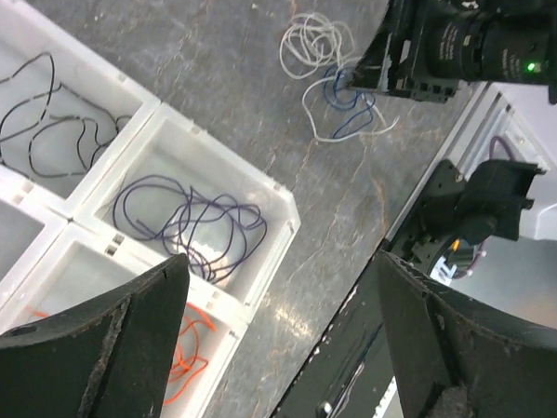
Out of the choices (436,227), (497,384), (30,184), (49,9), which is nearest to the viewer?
(497,384)

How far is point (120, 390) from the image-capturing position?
8.7cm

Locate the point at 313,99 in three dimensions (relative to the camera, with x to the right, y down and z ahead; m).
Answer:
(0.046, -0.141, 0.469)

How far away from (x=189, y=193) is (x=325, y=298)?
200 millimetres

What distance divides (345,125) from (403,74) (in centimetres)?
14.8

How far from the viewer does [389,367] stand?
45.2 cm

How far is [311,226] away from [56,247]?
26.7 cm

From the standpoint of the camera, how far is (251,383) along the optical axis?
0.381 m

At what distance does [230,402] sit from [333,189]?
10.56 inches

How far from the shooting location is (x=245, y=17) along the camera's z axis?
1.460ft

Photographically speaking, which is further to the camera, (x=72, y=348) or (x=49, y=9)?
(x=49, y=9)

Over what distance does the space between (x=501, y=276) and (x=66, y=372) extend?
25.42 inches

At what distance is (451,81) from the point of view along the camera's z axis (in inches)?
13.89

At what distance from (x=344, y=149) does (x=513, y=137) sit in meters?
0.372

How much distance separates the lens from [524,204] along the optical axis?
367 mm

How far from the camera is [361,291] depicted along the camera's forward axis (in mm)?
454

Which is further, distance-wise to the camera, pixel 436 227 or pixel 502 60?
pixel 436 227

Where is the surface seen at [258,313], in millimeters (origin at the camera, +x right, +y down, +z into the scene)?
(-21, 113, 396)

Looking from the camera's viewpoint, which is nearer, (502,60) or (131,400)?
(131,400)

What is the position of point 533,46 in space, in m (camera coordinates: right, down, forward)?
(0.179, -0.115, 0.251)

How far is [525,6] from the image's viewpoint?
243 millimetres

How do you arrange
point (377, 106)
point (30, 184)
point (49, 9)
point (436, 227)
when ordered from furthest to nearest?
point (377, 106) → point (436, 227) → point (49, 9) → point (30, 184)

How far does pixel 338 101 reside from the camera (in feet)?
1.593
